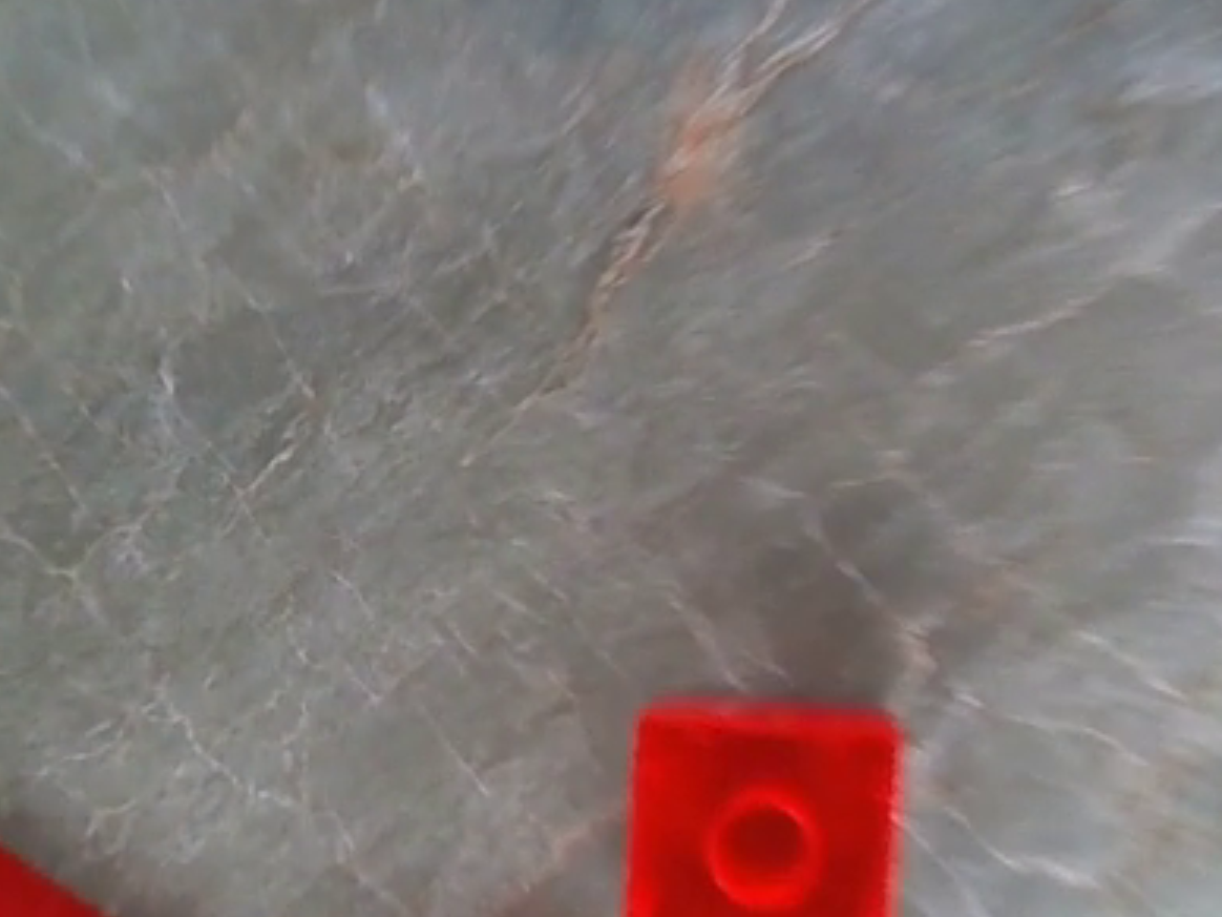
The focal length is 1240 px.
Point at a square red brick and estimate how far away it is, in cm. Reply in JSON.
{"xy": [766, 849], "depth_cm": 14.8}
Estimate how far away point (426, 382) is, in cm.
17.1
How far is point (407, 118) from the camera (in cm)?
17.2
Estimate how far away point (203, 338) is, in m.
0.173
